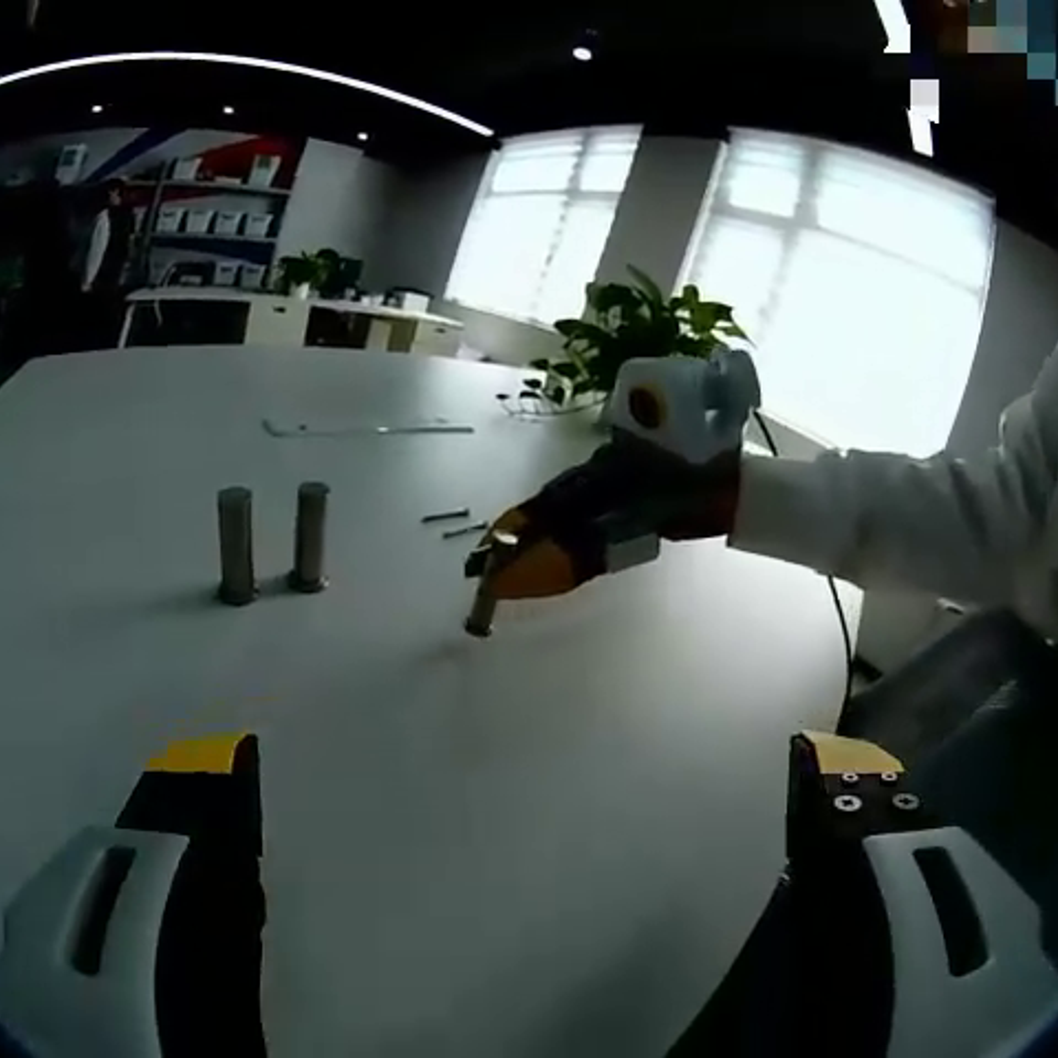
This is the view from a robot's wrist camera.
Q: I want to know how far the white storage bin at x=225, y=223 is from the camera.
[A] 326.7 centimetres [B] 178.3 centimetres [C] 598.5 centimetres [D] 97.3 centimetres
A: [A] 326.7 centimetres
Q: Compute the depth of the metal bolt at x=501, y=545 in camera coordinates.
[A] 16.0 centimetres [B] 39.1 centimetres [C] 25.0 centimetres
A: [C] 25.0 centimetres
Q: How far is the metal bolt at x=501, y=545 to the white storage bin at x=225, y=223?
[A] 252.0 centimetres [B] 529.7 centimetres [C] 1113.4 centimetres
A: [B] 529.7 centimetres
